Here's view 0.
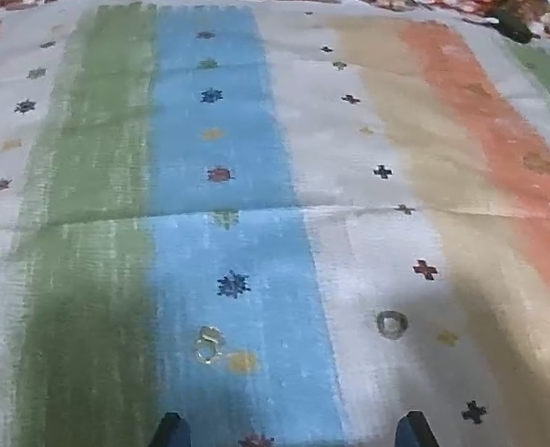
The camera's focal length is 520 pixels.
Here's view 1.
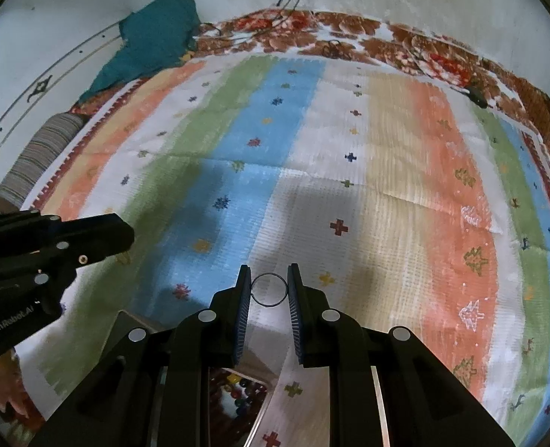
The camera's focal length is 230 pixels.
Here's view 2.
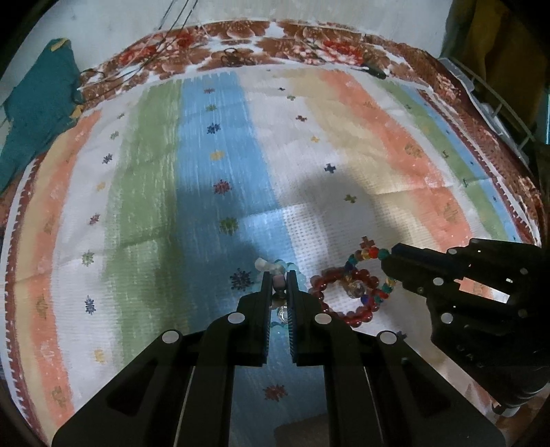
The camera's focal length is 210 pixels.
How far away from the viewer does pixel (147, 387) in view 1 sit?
around 4.6cm
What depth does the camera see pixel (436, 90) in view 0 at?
around 57.0cm
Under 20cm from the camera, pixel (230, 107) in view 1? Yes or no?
no
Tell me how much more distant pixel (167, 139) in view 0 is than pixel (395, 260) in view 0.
around 7.0cm
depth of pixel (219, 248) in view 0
around 36.9cm
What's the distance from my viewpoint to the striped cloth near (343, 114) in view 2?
around 33.8cm
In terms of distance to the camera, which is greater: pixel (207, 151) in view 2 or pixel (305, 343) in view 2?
pixel (207, 151) in view 2
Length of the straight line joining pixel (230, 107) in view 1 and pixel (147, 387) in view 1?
around 42.9cm
